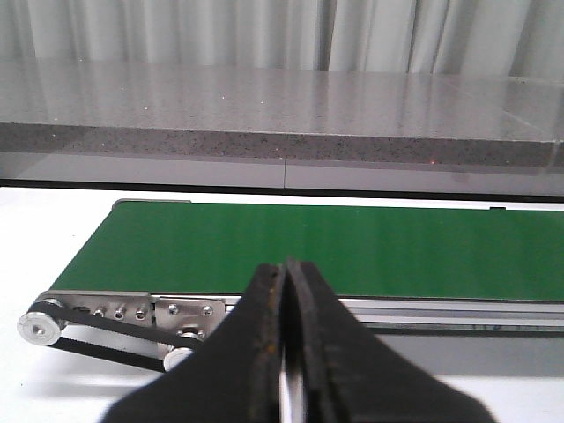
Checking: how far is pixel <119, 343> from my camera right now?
~0.34 m

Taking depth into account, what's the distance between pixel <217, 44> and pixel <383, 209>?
~0.73 m

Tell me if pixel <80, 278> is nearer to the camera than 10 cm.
no

